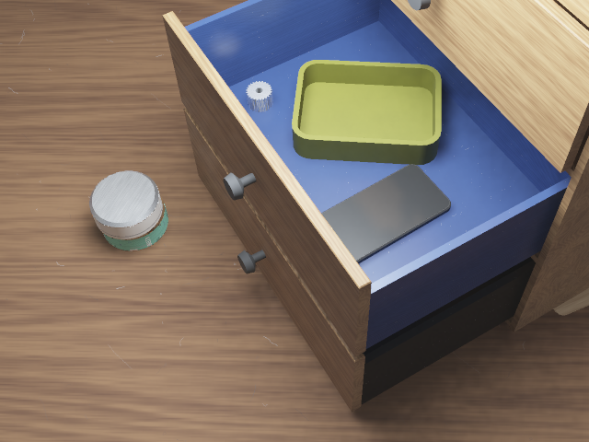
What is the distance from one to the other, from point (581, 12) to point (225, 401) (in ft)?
1.810

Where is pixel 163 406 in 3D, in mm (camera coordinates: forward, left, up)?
(899, 147, -208)

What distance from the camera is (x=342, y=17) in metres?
0.967

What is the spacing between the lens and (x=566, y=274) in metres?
0.874

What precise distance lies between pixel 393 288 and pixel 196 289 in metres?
0.358

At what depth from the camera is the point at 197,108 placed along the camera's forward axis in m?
0.885

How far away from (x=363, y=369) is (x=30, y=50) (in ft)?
2.481

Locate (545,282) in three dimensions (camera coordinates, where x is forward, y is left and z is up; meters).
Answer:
(0.854, -0.267, -0.065)

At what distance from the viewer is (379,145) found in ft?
2.814

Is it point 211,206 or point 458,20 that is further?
point 211,206

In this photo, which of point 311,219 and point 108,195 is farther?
point 108,195

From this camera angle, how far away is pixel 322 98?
36.78 inches

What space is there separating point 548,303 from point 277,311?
0.314 meters

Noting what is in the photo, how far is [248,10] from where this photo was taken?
88.0 cm

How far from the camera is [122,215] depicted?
0.961m

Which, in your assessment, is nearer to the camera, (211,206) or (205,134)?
(205,134)

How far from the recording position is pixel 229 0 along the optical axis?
50.01 inches
